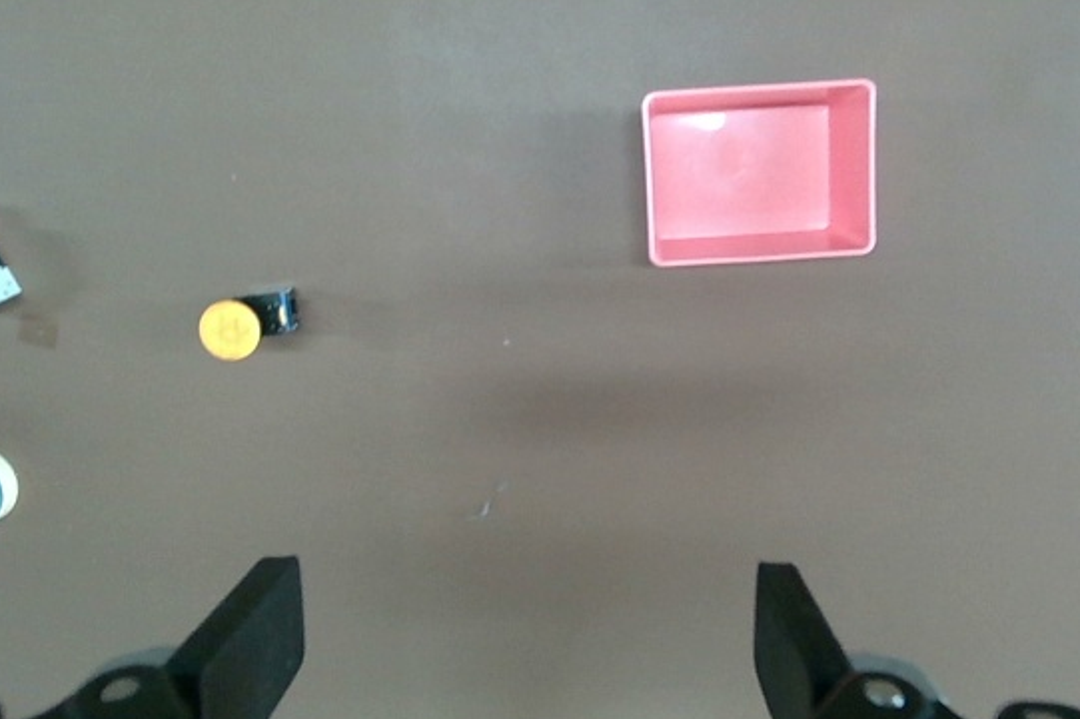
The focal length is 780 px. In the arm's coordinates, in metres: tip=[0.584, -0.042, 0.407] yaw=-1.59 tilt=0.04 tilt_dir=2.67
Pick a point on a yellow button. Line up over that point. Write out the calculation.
Yellow button: pixel (230, 330)
Spot straight below the gripper: (578, 295)
Error right in the image: about -0.223 m
Error up in the image: about -0.008 m
Image right, in the arm's axes = (cos(yaw), sin(yaw)) = (cos(-1.59), sin(-1.59)) = (-0.019, -1.000)
Image up, in the arm's axes = (-sin(yaw), cos(yaw)) = (1.000, -0.019)
Move = error right * image right + error up * image up = -0.223 * (-0.019, -1.000) + (-0.008) * (1.000, -0.019) = (-0.004, 0.223) m
Goal = tip + move = (0.584, -0.042) + (-0.004, 0.223) = (0.580, 0.181) m
Distance to move = sqrt((-0.004)^2 + 0.223^2) = 0.223 m
Lined up before moving (within 0.02 m)? 0.223 >= 0.02, so no
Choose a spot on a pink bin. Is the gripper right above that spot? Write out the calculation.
Pink bin: pixel (759, 172)
Spot straight below the gripper: (578, 295)
Error right in the image: about 0.131 m
Error up in the image: about 0.089 m
Image right, in the arm's axes = (cos(yaw), sin(yaw)) = (cos(-1.59), sin(-1.59)) = (-0.019, -1.000)
Image up, in the arm's axes = (-sin(yaw), cos(yaw)) = (1.000, -0.019)
Move = error right * image right + error up * image up = 0.131 * (-0.019, -1.000) + 0.089 * (1.000, -0.019) = (0.087, -0.133) m
Goal = tip + move = (0.584, -0.042) + (0.087, -0.133) = (0.671, -0.175) m
Distance to move = sqrt(0.087^2 + (-0.133)^2) = 0.159 m
Lined up (within 0.02 m)? 0.159 >= 0.02, so no
